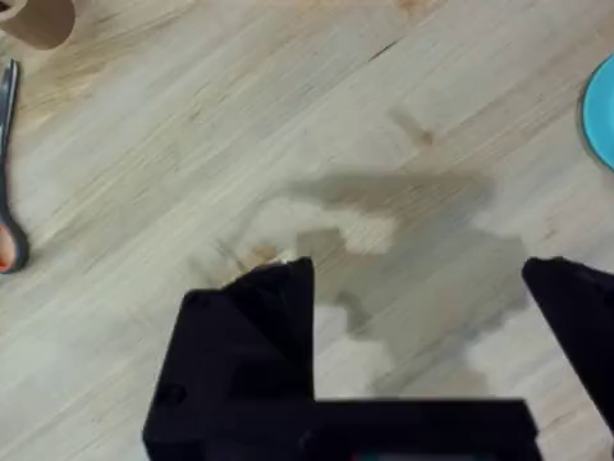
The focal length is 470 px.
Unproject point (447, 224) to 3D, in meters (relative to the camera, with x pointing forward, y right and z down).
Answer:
(0.397, 0.120, -0.005)

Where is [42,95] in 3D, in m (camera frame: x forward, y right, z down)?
(0.440, -0.247, -0.126)

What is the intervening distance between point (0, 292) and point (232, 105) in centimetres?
28.0

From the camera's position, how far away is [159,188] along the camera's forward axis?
0.43 meters

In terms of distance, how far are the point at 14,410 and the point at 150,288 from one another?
0.17 m

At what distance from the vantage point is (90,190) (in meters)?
0.43

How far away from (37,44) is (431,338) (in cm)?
44.0

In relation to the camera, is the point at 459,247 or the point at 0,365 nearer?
the point at 459,247

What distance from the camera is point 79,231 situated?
1.424ft

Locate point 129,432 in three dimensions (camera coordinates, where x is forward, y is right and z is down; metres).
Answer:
(0.425, -0.161, 0.184)

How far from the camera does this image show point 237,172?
1.371ft

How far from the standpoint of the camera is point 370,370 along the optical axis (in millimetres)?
402

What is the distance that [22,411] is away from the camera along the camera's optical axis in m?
0.44

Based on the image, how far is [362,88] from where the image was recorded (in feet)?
1.33

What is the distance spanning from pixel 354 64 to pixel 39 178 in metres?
0.31

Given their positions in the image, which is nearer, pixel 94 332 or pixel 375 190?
pixel 375 190

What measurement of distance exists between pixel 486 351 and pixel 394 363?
7.8 cm

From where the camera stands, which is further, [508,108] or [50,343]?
[50,343]

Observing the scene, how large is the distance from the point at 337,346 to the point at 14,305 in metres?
0.30

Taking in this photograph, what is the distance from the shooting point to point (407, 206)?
15.78 inches

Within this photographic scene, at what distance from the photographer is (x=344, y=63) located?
0.41m
